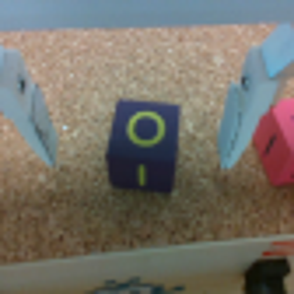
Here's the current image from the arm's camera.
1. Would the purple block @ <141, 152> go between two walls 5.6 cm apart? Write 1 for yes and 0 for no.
1
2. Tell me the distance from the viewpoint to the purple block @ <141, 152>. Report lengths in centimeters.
18 cm
